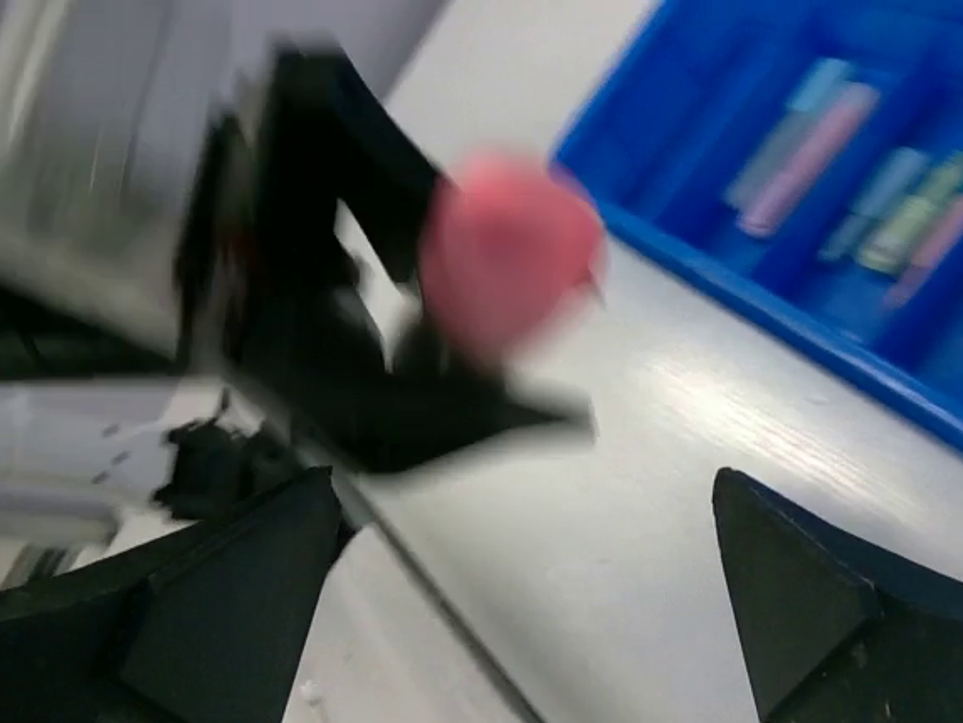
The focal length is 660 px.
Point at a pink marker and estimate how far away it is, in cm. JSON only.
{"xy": [857, 100], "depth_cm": 42.3}
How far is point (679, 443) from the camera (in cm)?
44.5
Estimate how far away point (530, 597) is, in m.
0.478
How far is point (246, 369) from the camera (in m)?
0.144
